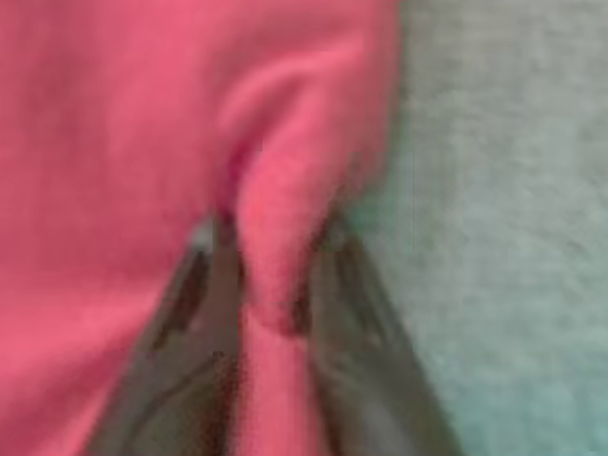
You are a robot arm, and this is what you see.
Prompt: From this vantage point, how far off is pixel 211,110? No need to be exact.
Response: Roughly 0.09 meters from the viewpoint.

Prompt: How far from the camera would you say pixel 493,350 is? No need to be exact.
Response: Its depth is about 0.09 meters.

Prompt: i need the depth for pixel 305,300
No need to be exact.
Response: About 0.09 meters.

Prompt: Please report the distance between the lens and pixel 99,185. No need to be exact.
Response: It's roughly 0.10 meters from the lens.

